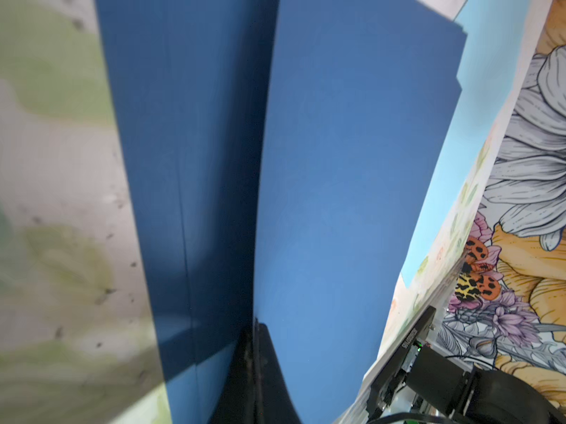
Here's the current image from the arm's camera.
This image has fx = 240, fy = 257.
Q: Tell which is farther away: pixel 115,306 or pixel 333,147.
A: pixel 333,147
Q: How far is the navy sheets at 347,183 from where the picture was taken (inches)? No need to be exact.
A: 4 in
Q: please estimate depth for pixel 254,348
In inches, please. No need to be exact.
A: 3 in
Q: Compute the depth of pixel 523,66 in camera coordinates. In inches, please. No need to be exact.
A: 14 in
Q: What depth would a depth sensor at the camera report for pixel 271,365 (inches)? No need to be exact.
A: 3 in
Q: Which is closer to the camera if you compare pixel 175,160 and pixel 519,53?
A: pixel 175,160
